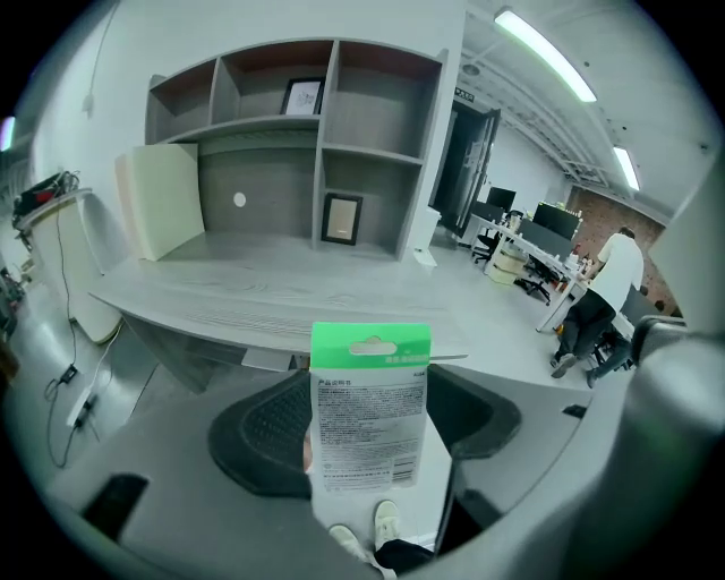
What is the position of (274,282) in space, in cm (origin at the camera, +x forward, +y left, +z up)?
(31.5, 17.7, 1.3)

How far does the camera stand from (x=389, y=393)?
8.1cm

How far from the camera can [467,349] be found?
9.92 inches

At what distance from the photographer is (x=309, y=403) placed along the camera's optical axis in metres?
0.076

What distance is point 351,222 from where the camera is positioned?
49.9cm

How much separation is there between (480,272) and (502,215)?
3.097 feet

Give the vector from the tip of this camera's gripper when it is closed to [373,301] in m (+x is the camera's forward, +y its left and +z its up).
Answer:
(0.208, -0.007, 0.029)

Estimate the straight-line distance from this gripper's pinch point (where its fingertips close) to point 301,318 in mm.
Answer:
180

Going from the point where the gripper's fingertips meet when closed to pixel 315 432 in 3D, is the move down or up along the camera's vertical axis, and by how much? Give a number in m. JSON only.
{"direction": "down", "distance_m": 0.023}

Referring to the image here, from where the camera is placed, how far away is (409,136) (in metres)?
0.376

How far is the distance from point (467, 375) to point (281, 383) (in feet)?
0.258

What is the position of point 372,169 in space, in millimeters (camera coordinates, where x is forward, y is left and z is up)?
(433, -20, 342)

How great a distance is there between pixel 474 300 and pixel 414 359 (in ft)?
6.669

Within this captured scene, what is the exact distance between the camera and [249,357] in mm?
563

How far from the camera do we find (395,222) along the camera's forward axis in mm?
524

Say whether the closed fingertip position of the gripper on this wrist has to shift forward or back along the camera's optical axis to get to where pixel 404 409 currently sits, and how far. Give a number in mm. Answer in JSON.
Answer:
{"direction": "back", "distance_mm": 30}

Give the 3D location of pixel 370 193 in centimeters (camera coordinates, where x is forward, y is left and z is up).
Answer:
(47.3, -1.8, 28.6)

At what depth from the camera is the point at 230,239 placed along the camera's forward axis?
44.5cm

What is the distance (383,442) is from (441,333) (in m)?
0.232

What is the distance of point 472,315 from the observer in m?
1.505

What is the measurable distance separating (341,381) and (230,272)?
374 mm

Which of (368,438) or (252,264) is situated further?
(252,264)

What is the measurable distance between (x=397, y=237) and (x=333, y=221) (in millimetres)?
211

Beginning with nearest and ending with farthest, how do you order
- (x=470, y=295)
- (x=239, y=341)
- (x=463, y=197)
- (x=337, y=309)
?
(x=239, y=341) → (x=337, y=309) → (x=470, y=295) → (x=463, y=197)

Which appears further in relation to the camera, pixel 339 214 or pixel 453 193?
pixel 453 193

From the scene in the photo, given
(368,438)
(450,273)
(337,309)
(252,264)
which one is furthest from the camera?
(450,273)

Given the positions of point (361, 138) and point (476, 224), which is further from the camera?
point (476, 224)
